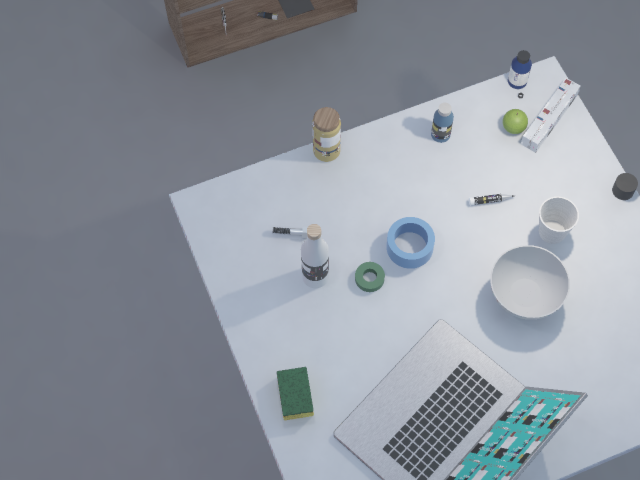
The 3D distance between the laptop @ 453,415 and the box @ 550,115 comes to 2.5 feet.
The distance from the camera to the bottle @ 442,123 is 8.7 feet.
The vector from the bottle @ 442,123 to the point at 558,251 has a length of 1.3 feet.
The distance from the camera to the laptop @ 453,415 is 8.0 feet.
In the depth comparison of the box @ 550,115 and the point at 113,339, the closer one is the box @ 550,115.
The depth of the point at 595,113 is 12.5 feet.
